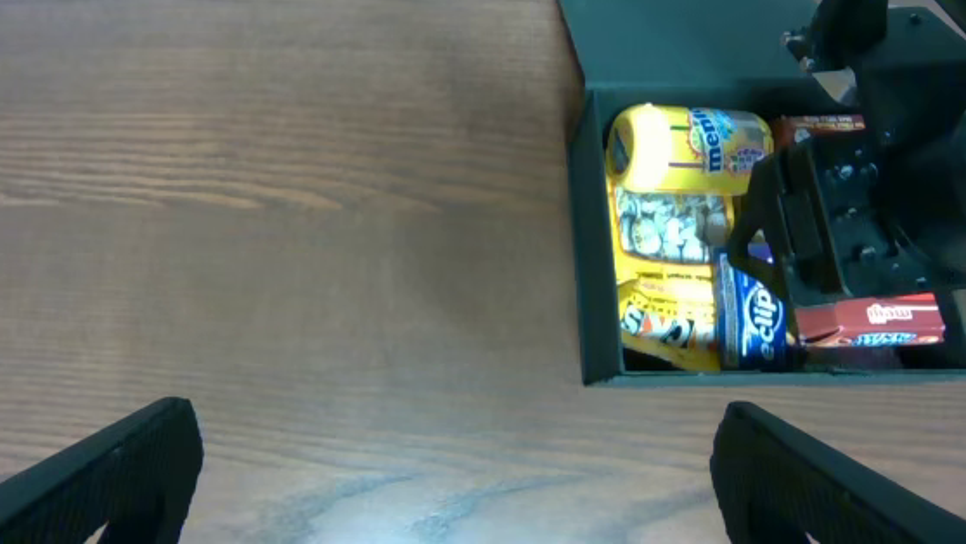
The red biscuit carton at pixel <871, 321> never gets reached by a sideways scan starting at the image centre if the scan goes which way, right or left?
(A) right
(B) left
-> (B)
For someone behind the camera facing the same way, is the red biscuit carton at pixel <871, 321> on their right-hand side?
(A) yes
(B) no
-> (A)
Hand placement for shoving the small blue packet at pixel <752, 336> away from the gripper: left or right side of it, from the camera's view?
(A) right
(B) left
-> (B)
